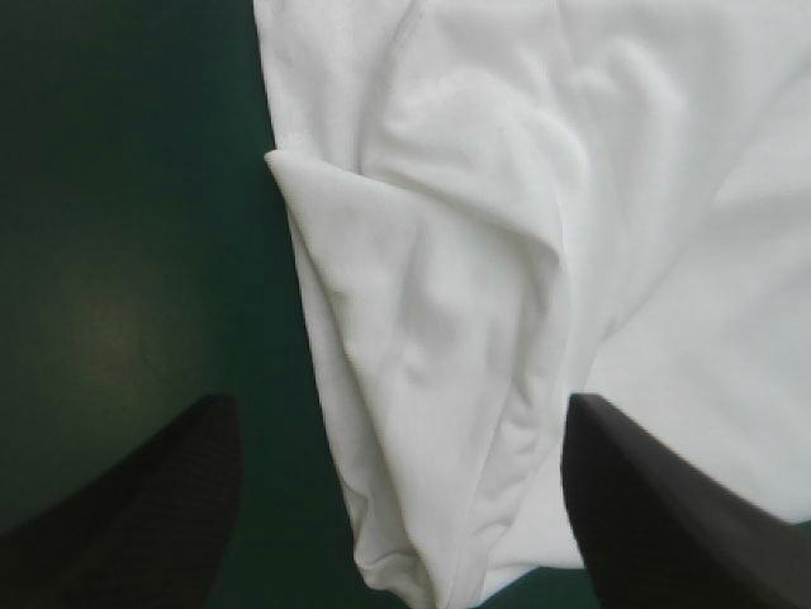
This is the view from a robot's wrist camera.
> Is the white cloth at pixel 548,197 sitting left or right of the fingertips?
In this image, the white cloth at pixel 548,197 sits on the gripper's right.
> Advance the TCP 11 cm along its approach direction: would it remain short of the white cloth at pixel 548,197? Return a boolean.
true
